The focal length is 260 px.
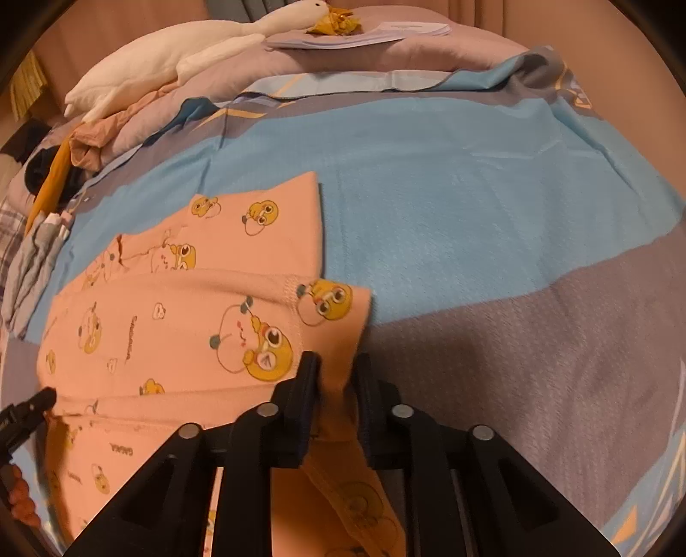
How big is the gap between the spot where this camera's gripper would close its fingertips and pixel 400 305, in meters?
0.043

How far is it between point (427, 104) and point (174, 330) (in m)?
0.319

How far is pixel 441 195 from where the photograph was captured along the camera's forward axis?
0.534 ft

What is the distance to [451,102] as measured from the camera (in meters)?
0.228

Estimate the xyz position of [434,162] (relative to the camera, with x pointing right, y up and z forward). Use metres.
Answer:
(0.072, 0.103, 0.180)

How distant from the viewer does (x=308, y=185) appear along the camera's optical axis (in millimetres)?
165

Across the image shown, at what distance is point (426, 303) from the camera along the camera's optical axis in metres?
0.131

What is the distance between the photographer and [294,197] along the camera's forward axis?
163 millimetres

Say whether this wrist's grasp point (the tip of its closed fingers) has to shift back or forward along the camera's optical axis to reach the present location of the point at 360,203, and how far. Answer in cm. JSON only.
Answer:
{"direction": "forward", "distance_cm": 3.9}

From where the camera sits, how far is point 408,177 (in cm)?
17.5

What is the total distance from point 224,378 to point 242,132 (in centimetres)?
26.6

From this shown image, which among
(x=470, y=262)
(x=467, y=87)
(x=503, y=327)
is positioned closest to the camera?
(x=503, y=327)

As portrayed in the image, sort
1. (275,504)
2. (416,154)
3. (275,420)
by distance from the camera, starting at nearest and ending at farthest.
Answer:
(275,420), (275,504), (416,154)

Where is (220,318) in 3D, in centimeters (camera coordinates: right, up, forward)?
(-6.7, -1.3, 13.6)

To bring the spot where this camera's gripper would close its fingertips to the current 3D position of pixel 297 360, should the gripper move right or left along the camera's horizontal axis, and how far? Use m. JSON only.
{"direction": "left", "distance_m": 0.022}

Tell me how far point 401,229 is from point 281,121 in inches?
8.04

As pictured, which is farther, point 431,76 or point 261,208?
point 431,76

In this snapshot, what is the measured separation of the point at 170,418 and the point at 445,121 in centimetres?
32.4

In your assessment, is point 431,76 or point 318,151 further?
point 431,76

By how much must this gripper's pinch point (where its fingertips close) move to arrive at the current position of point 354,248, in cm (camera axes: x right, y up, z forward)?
(0.6, 6.3, 2.4)

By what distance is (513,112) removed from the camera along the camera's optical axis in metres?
0.213

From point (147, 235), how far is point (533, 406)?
0.314 metres

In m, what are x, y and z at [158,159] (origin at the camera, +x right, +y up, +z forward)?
(-0.249, 0.184, 0.260)

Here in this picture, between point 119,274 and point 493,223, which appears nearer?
point 493,223

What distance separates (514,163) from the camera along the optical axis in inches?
6.73

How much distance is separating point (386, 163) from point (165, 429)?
23.2 cm

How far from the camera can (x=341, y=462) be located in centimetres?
9.4
